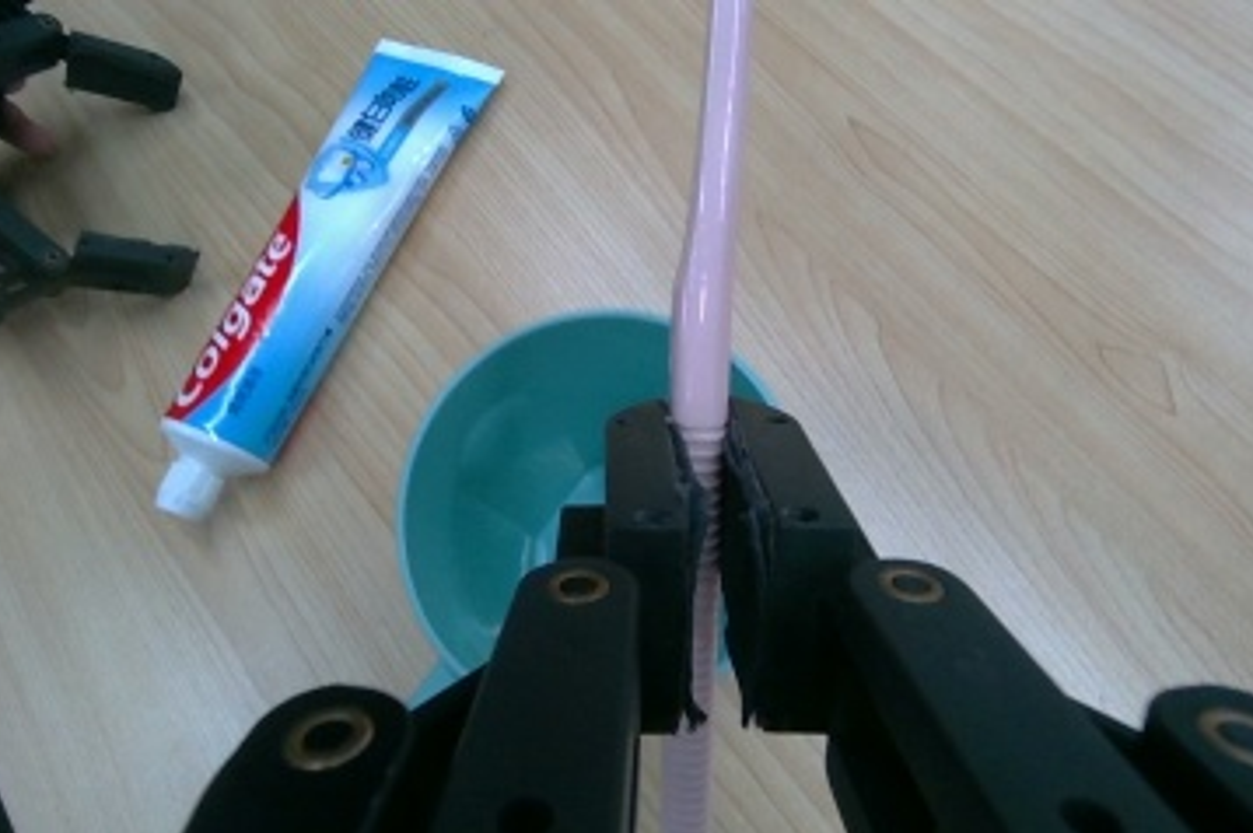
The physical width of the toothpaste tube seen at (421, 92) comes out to 37 millimetres.
